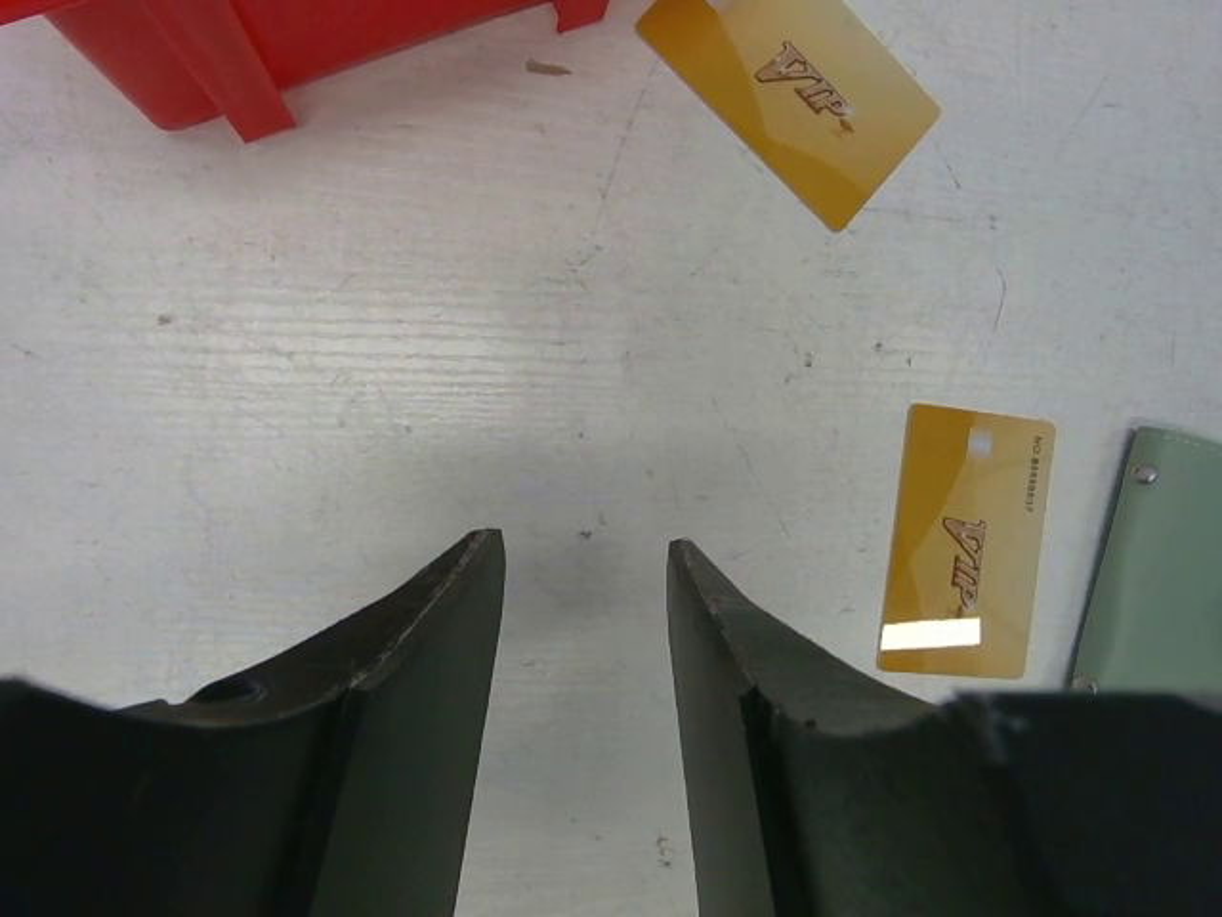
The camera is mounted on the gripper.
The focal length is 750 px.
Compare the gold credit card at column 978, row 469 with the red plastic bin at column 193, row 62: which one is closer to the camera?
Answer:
red plastic bin
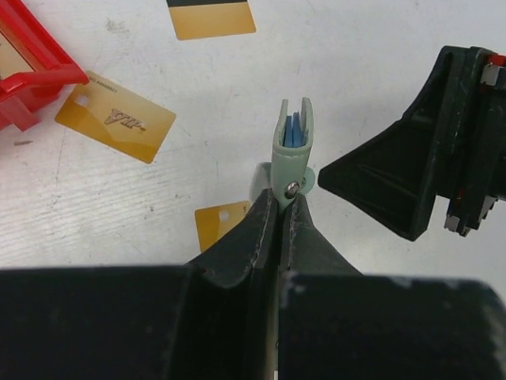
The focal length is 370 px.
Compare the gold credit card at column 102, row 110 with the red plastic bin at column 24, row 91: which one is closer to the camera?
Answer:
red plastic bin
